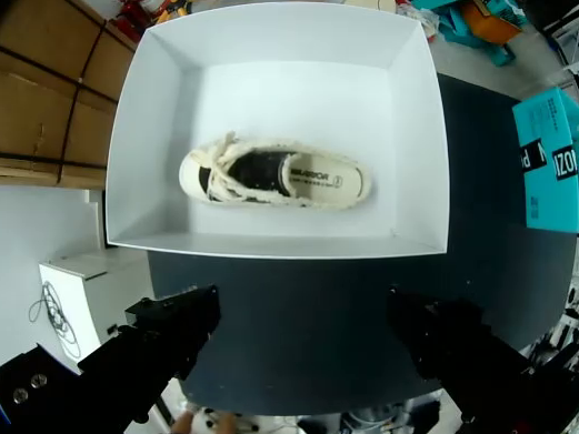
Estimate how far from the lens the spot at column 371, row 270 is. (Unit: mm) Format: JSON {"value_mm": 341}
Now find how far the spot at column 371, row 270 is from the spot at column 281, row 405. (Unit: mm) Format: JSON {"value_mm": 335}
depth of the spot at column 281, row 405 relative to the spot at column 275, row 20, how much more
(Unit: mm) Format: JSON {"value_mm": 134}
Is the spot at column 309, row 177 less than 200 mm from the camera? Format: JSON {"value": false}
